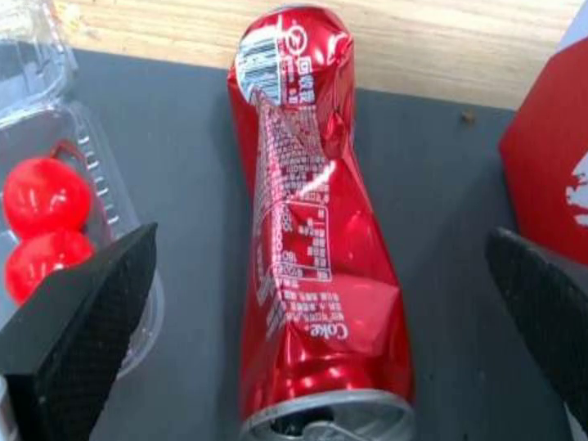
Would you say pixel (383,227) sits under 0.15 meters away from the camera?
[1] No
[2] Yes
1
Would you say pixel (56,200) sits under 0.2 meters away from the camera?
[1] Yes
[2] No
1
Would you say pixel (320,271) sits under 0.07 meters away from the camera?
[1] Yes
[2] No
2
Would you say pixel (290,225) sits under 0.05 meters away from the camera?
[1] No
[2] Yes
1
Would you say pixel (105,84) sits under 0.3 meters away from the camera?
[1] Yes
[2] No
1
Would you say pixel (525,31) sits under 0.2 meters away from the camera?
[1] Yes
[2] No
2
